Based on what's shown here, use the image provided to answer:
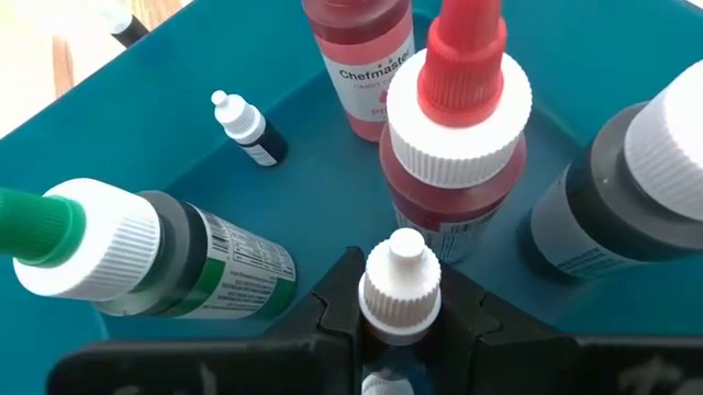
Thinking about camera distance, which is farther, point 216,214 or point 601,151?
point 216,214

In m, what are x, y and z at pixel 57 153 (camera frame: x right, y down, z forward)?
(-0.131, -0.021, 0.157)

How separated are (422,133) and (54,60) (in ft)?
1.009

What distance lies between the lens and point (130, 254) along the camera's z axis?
8.1cm

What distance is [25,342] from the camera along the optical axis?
0.131 m

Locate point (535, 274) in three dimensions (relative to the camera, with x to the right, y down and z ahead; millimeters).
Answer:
(73, 30, 142)

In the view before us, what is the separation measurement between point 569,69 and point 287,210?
13.9 cm

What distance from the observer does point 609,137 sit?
0.274 feet

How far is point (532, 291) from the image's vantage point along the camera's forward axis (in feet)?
0.459

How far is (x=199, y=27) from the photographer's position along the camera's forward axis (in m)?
0.158

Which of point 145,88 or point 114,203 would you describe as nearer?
point 114,203

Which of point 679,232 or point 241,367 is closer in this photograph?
point 241,367

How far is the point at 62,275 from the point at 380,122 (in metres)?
0.126

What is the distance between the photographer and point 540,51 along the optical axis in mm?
157

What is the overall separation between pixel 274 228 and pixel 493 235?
100 mm

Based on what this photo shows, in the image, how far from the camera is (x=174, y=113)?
17.6 centimetres

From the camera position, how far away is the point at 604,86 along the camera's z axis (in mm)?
137
